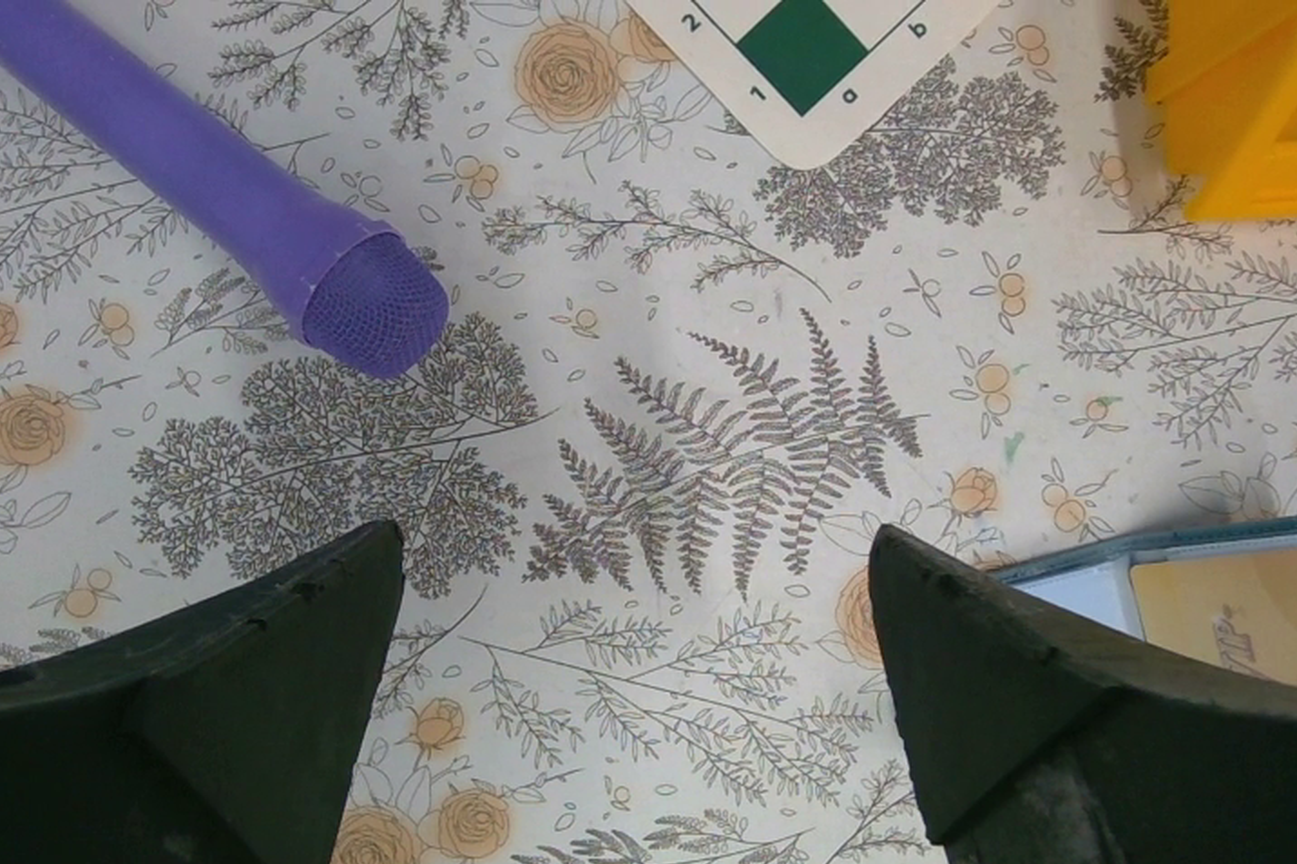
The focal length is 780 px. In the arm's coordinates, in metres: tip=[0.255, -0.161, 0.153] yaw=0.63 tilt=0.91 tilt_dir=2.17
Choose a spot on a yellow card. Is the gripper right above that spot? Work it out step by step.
Yellow card: pixel (1232, 607)
Going straight down, the gripper lands at: (617, 505)
Error right in the picture ≈ 0.219 m
Error up in the picture ≈ -0.035 m
Picture right, in the arm's axes = (cos(yaw), sin(yaw)) = (cos(0.63), sin(0.63)) = (0.808, 0.589)
Picture up, in the arm's axes = (-sin(yaw), cos(yaw)) = (-0.589, 0.808)
Move = error right · picture right + error up · picture up = 0.219 · (0.808, 0.589) + (-0.035) · (-0.589, 0.808) = (0.198, 0.101) m
Goal = tip + move = (0.255, -0.161) + (0.198, 0.101) = (0.453, -0.060) m
Length of the move = √(0.198² + 0.101²) = 0.222 m
Lined up (within 0.02 m)? 0.222 ≥ 0.02, so no
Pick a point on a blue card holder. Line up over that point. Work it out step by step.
Blue card holder: pixel (1076, 578)
Going straight down, the gripper lands at: (617, 505)
Error right in the picture ≈ 0.170 m
Error up in the picture ≈ -0.027 m
Picture right, in the arm's axes = (cos(yaw), sin(yaw)) = (cos(0.63), sin(0.63)) = (0.808, 0.589)
Picture up, in the arm's axes = (-sin(yaw), cos(yaw)) = (-0.589, 0.808)
Move = error right · picture right + error up · picture up = 0.170 · (0.808, 0.589) + (-0.027) · (-0.589, 0.808) = (0.153, 0.078) m
Goal = tip + move = (0.255, -0.161) + (0.153, 0.078) = (0.408, -0.083) m
Length of the move = √(0.153² + 0.078²) = 0.172 m
Lined up before moving (within 0.02 m)? 0.172 ≥ 0.02, so no
